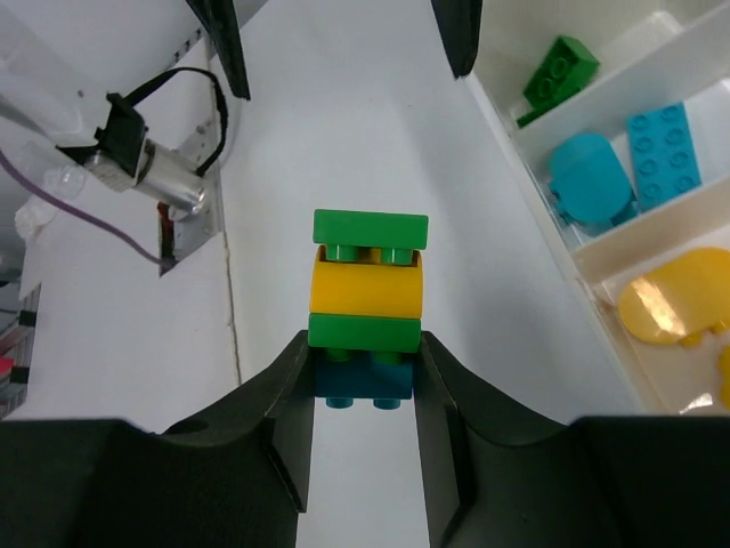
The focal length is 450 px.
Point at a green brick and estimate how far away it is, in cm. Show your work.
Pixel: (331, 330)
Edge pixels: (309, 330), (419, 336)
Apparent span = √((419 - 309)² + (336 - 330)²) = 110 px
True span ≈ 3.1 cm
Distance = focal length × true span / apparent span = 450 × 3.1 / 110 = 12.7 cm
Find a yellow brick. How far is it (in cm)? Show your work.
Pixel: (368, 288)
Edge pixels: (312, 280), (423, 285)
Apparent span = √((423 - 312)² + (285 - 280)²) = 111 px
True span ≈ 3.1 cm
Distance = focal length × true span / apparent span = 450 × 3.1 / 111 = 12.6 cm
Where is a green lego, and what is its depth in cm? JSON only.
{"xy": [568, 67], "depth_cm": 31.2}
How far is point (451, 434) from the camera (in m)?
0.080
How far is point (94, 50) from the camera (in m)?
0.763
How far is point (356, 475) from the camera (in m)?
0.354
